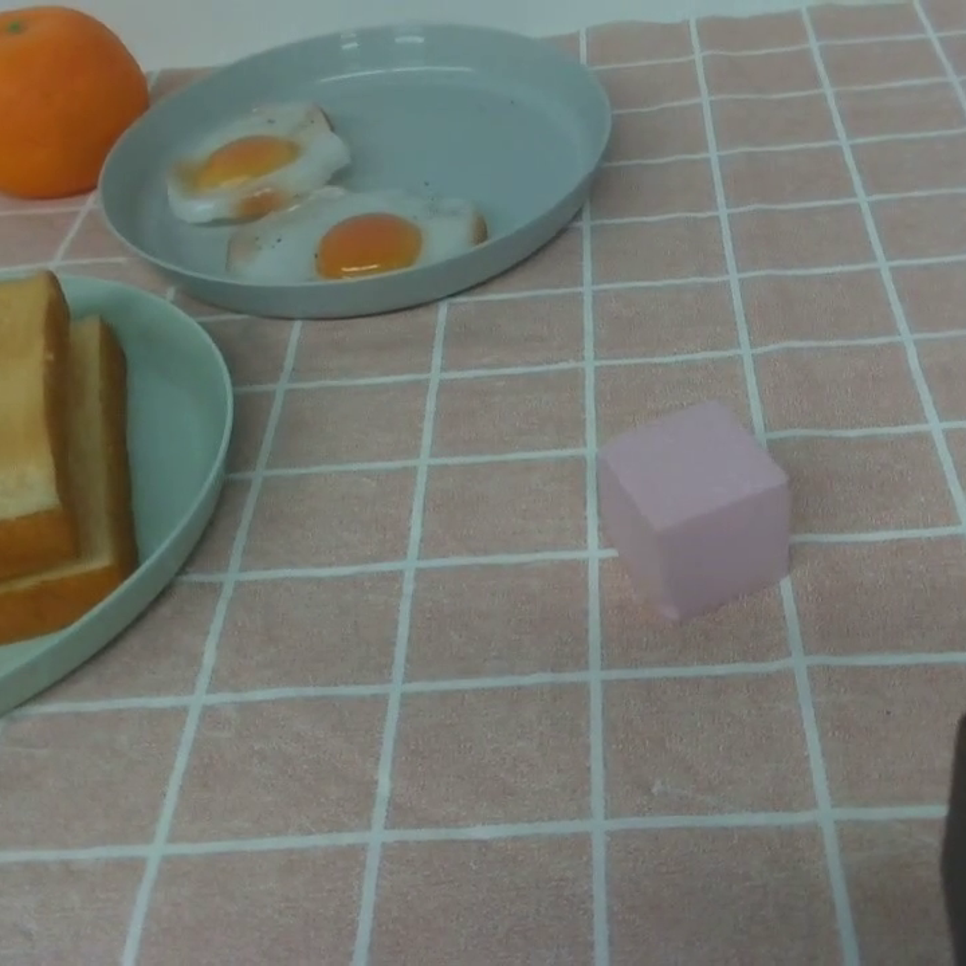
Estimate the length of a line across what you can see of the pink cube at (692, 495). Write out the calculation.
Real size ≈ 4.7 cm
Endpoints: (661, 417), (734, 599)
Size in the image = sqrt((734 - 661)^2 + (599 - 417)^2) = 196 px
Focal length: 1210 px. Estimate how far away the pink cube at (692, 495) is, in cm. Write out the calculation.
Depth = focal length * real size / size in the image = 1210 * 4.7 / 196 = 29.0 cm
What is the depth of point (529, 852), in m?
0.255
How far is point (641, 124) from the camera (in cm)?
47.6
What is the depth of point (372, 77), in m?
0.516
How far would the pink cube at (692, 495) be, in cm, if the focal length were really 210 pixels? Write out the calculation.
Depth = focal length * real size / size in the image = 210 * 4.7 / 196 = 5.0 cm
